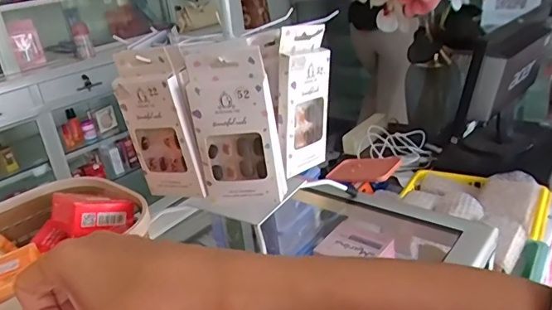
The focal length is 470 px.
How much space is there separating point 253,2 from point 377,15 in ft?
4.91

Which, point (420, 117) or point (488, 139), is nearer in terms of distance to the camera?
point (488, 139)

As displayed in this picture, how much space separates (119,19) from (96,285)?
7.466 feet

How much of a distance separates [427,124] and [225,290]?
115.4cm

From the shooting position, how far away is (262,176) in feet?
1.40

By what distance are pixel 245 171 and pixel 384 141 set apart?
82.0 cm

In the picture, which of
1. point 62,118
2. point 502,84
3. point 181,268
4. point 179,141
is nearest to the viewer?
point 181,268

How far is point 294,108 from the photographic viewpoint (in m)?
0.44

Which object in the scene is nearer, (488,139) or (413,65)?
(488,139)

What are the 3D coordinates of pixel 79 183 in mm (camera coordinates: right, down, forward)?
(-198, 29, 476)

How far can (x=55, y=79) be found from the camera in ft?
5.36

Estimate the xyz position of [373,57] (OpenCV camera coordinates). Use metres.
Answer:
(0.543, -0.543, 2.632)

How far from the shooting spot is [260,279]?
22.8 centimetres

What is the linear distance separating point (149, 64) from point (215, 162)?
0.11 meters

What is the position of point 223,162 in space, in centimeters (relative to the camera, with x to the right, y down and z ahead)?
(-4.8, 0.7, 43.2)

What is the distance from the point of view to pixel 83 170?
1.88 m

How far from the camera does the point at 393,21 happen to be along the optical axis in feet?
3.91

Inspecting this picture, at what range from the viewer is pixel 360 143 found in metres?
1.23

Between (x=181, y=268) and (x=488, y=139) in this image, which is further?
(x=488, y=139)

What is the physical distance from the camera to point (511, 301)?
0.885 feet

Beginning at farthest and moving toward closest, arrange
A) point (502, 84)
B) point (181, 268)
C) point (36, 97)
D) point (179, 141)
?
1. point (36, 97)
2. point (502, 84)
3. point (179, 141)
4. point (181, 268)

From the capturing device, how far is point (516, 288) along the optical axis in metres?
0.28
